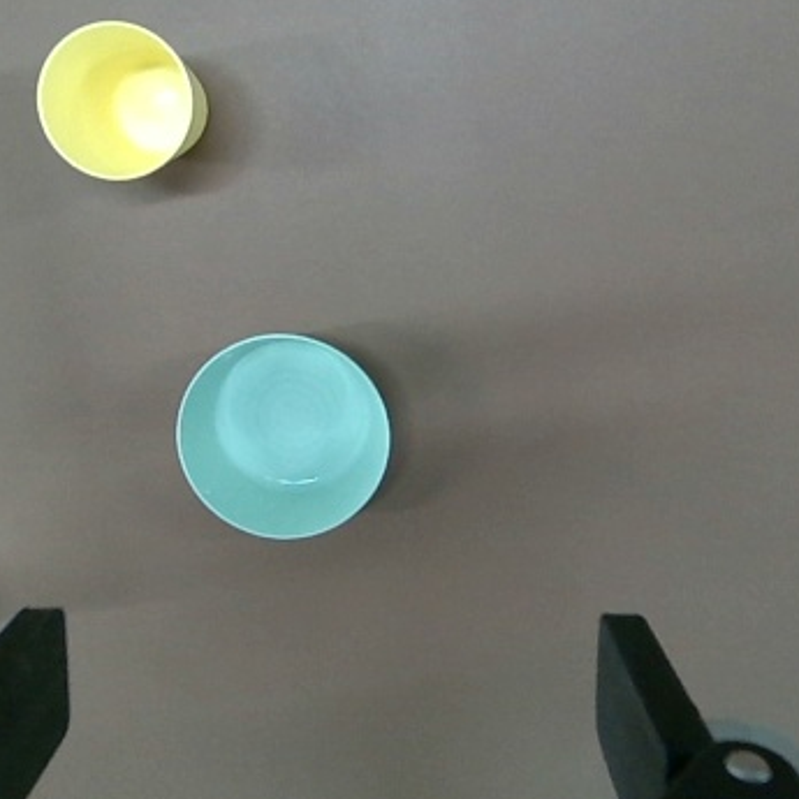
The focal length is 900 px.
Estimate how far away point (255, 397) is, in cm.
55.1
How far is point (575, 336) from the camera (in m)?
0.542
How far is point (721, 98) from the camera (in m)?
0.515
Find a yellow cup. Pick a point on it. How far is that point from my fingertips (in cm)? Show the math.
Where the fingertips would meet: at (337, 627), depth ≈ 16.4 cm
Yellow cup: at (121, 105), depth ≈ 51.1 cm
Ahead = object depth − fingertip depth = 51.1 − 16.4 = 34.7 cm
Right of the fingertips ≈ -14.5 cm
Down from the fingertips ≈ -16.6 cm
Total distance = √(ahead² + right² + down²) = √(34.7² + (-14.5)² + (-16.6)²) = 41.1 cm
